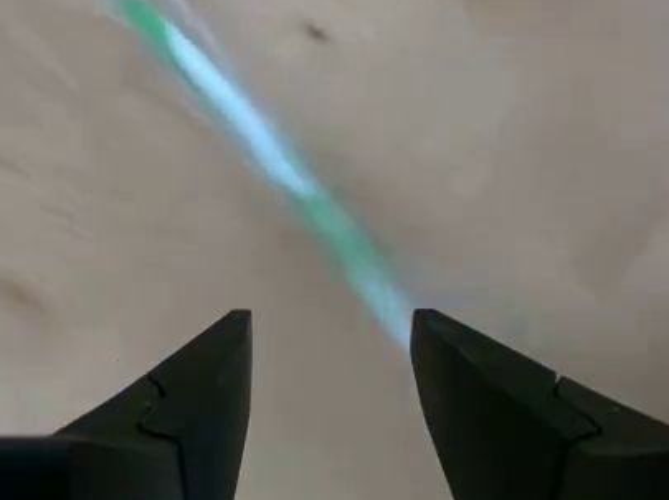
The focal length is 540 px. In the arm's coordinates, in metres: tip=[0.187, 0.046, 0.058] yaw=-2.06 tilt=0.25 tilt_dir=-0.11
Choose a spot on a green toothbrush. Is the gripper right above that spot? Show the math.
Green toothbrush: at (263, 147)
Going straight down, the gripper lands at: (332, 266)
Error right in the image ≈ -0.022 m
Error up in the image ≈ 0.040 m
Image right, in the arm's axes = (cos(yaw), sin(yaw)) = (cos(-2.06), sin(-2.06)) = (-0.470, -0.883)
Image up, in the arm's axes = (-sin(yaw), cos(yaw)) = (0.883, -0.470)
Move = error right · image right + error up · image up = -0.022 · (-0.470, -0.883) + 0.040 · (0.883, -0.470) = (0.046, 0.001) m
Target = tip + move = (0.187, 0.046) + (0.046, 0.001) = (0.233, 0.047) m
Length of the move = √(0.046² + 0.001²) = 0.046 m
Lined up (within 0.02 m)? 0.046 ≥ 0.02, so no
